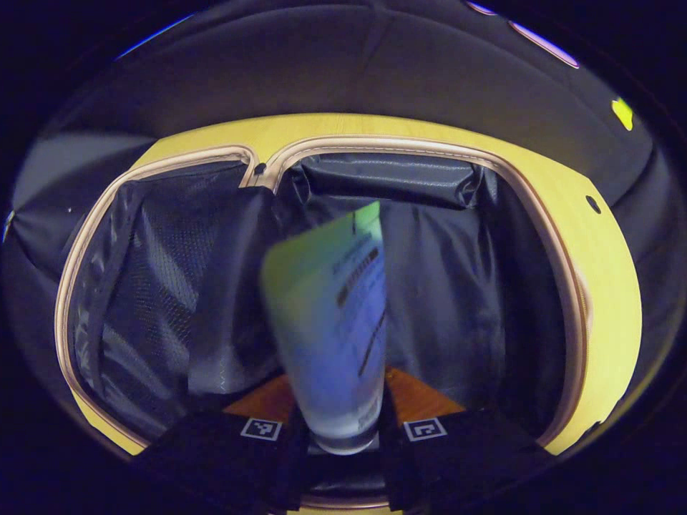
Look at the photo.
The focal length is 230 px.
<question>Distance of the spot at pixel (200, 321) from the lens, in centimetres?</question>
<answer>~9.8cm</answer>
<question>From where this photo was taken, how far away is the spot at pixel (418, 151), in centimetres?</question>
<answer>~18.8cm</answer>
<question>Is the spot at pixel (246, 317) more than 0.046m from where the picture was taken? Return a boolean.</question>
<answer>true</answer>
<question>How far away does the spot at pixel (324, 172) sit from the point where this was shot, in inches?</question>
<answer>~7.7in</answer>
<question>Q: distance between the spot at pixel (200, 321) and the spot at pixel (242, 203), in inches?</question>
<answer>~3.4in</answer>
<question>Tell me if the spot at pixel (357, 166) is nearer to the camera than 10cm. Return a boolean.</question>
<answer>false</answer>
